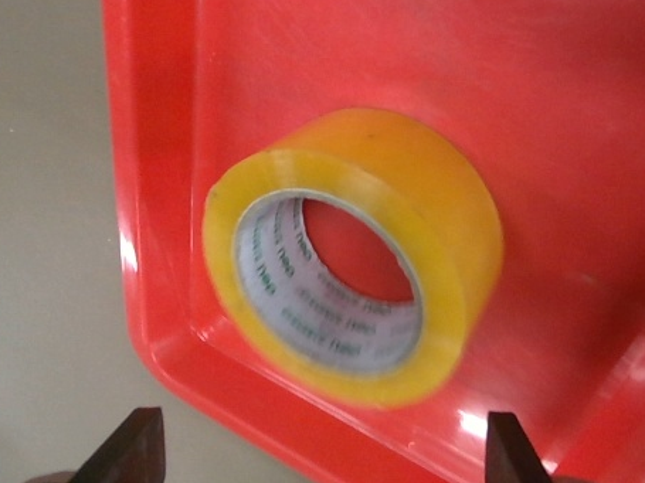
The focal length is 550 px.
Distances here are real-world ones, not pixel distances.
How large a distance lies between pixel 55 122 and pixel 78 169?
1.14 inches

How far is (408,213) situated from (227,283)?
0.313 feet

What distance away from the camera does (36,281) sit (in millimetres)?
429

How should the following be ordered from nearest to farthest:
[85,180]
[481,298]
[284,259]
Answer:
[481,298] → [284,259] → [85,180]

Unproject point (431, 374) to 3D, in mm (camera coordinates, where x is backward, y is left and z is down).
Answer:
(-199, -40, 49)

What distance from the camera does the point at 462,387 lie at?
26.3 cm

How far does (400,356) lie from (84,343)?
0.314 m

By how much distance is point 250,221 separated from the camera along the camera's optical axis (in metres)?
0.217

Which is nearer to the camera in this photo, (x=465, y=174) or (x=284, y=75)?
(x=465, y=174)

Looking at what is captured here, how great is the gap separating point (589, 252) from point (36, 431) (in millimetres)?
582

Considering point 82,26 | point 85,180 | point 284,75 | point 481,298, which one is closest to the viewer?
point 481,298

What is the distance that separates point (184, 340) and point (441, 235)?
221mm

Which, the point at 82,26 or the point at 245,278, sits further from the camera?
the point at 82,26

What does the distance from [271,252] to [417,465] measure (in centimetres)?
15.3

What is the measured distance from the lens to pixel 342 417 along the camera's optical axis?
1.046 ft

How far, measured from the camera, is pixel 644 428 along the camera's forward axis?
0.192 meters

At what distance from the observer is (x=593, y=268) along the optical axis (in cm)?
20.0

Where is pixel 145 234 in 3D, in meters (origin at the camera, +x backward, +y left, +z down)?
(-0.288, 0.090, -0.004)

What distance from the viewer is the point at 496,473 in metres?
0.135

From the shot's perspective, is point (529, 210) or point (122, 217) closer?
point (529, 210)

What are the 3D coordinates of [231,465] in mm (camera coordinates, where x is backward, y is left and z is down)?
(-417, 66, 166)

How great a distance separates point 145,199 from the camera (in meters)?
0.276

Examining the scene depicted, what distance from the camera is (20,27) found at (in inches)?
11.81
